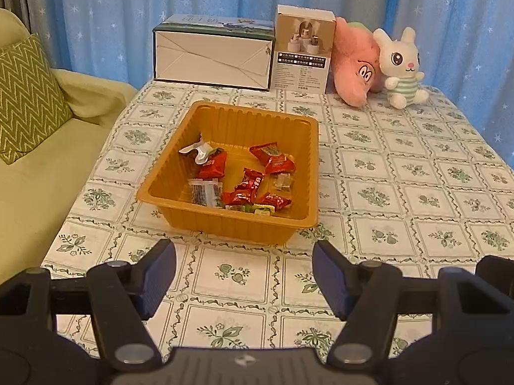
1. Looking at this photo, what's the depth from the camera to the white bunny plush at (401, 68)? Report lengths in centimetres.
Depth: 79.4 cm.
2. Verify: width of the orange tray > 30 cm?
No.
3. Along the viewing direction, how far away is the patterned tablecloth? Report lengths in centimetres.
Roughly 58.0 cm from the viewpoint.
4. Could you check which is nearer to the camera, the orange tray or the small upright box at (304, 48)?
That's the orange tray.
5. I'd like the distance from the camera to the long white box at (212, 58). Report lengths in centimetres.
82.6 cm, roughly.
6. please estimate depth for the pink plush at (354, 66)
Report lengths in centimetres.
Its depth is about 83.5 cm.
